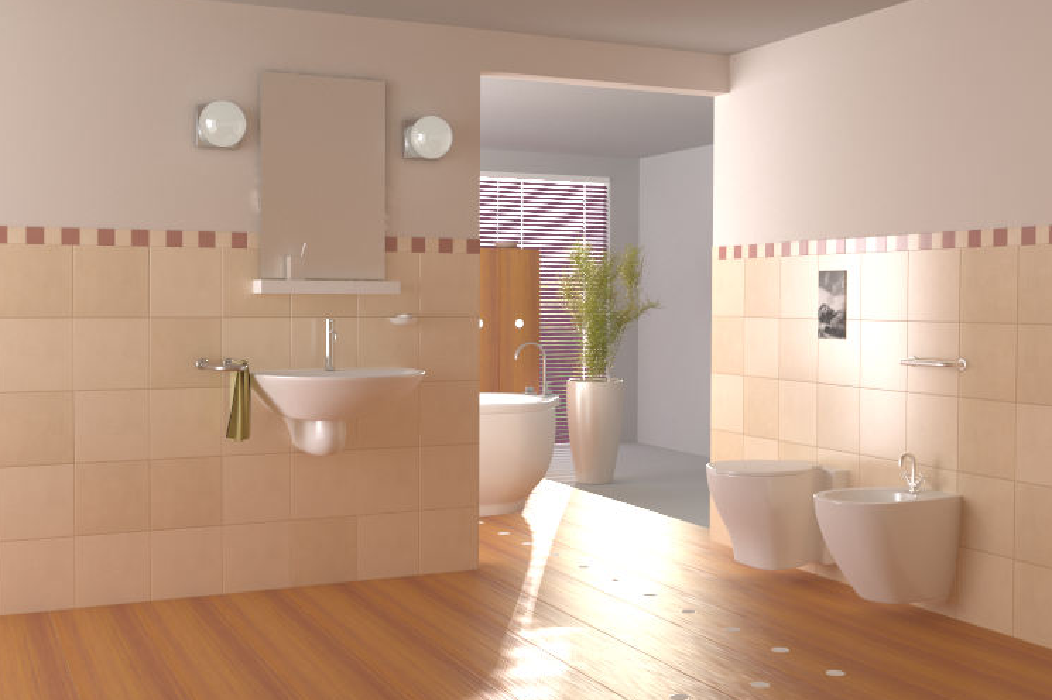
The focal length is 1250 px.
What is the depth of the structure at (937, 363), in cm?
455.8
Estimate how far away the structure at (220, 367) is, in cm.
464.2
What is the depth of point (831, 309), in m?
5.109
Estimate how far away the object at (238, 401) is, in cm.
466.7
